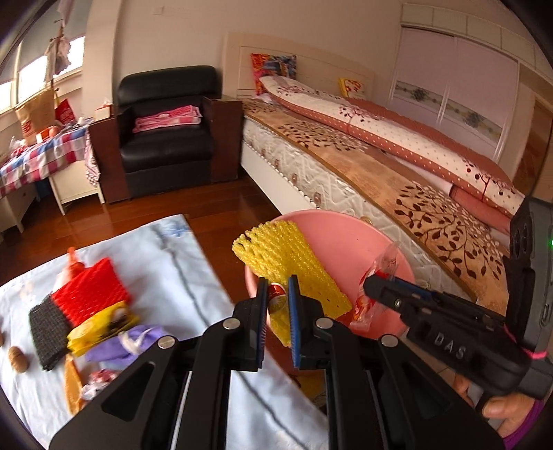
I need to know if the worktop seen at (194, 263) is closer than 0.34 metres to the camera. (Use 'none' if it's out of view.)

yes

What's the z-distance of the point at (196, 297) from the camera? Report lengths in m. Number only.

0.218

